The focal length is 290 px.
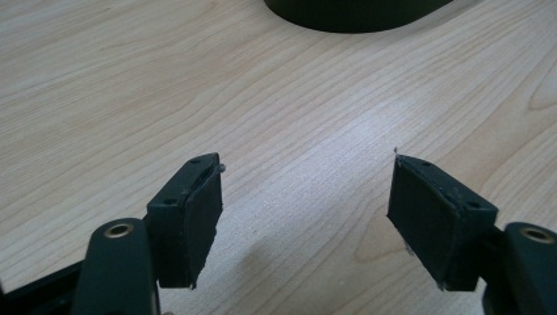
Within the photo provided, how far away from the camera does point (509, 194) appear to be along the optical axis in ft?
0.422

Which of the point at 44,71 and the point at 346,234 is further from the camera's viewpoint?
the point at 44,71

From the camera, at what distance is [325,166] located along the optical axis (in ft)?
0.473

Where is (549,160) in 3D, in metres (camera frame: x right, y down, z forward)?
(0.132, 0.002, 0.137)

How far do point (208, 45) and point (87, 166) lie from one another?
11.5 centimetres

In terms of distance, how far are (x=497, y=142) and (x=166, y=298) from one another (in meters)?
0.173

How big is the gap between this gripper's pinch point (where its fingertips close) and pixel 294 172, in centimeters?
3.1

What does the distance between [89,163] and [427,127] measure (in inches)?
7.27

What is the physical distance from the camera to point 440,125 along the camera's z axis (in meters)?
0.153

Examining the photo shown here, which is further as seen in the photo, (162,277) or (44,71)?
(44,71)

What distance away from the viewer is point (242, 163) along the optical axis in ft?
0.486

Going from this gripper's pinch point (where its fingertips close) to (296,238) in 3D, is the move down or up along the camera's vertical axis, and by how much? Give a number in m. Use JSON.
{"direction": "down", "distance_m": 0.029}

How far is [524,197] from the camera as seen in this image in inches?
5.03

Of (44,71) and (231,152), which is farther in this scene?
(44,71)

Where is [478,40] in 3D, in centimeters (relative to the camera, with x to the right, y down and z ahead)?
(13.5, -7.8, 18.9)

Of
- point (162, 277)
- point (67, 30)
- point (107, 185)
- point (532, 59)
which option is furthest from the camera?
point (67, 30)

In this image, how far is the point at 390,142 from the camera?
0.149 m

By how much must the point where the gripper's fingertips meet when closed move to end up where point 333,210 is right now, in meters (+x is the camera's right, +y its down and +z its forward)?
(0.015, 0.018, 0.018)

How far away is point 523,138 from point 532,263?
12.3 centimetres

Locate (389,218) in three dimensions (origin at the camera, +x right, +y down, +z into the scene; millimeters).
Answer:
(48, 26, 121)

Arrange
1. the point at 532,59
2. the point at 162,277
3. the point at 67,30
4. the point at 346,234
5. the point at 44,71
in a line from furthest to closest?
the point at 67,30 → the point at 44,71 → the point at 532,59 → the point at 346,234 → the point at 162,277

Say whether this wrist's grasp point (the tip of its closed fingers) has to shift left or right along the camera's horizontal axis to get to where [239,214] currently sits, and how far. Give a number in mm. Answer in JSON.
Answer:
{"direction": "left", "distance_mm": 28}

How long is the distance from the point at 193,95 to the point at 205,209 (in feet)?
0.376

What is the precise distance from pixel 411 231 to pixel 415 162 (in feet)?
0.072

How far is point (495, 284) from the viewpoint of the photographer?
0.063m

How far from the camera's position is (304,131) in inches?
6.17

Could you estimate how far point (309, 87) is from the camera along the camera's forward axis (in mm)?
176
